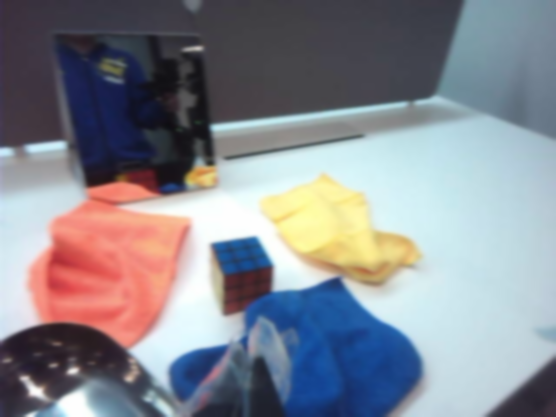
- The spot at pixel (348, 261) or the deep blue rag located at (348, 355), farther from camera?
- The spot at pixel (348, 261).
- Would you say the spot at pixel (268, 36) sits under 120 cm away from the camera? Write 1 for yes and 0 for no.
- 1
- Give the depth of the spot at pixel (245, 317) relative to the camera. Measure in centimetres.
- 38.3 cm.
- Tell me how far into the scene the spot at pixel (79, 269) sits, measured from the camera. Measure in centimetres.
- 43.2 cm.
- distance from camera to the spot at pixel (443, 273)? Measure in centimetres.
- 53.0 cm.
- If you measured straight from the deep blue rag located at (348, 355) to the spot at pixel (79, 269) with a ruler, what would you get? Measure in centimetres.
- 30.0 cm.
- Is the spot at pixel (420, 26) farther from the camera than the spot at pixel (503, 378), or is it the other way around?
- The spot at pixel (420, 26).
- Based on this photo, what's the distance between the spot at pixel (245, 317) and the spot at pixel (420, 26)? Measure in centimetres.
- 94.7 cm.
